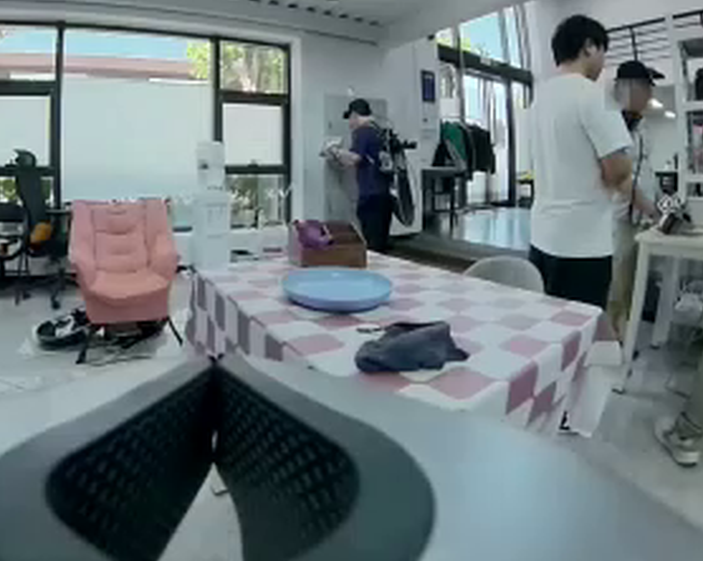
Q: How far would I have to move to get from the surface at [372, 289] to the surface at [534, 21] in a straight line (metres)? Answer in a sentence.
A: distance from the surface at [372, 289] to the surface at [534, 21] is roughly 7.00 metres
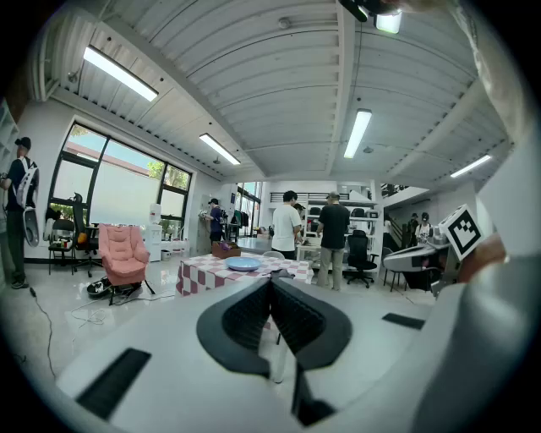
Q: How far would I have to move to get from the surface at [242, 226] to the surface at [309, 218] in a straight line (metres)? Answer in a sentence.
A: distance from the surface at [242, 226] to the surface at [309, 218] is roughly 3.57 metres
